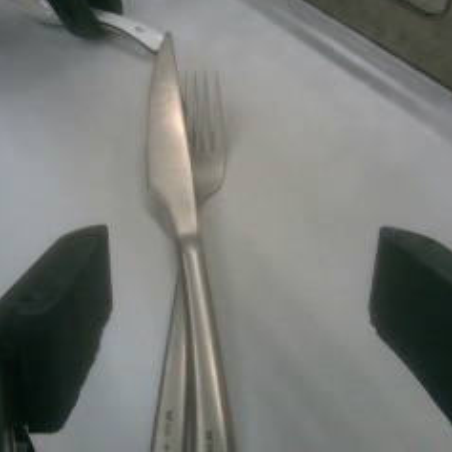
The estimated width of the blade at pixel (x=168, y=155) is 0.018 meters.
